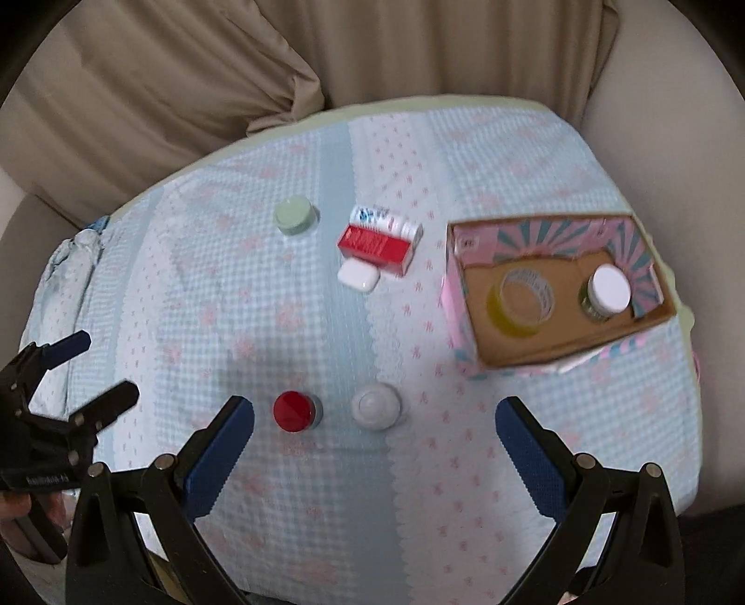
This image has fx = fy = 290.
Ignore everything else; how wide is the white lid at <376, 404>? roughly 6 cm
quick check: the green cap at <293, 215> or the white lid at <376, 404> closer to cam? the white lid
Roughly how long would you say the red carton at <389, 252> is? roughly 11 cm
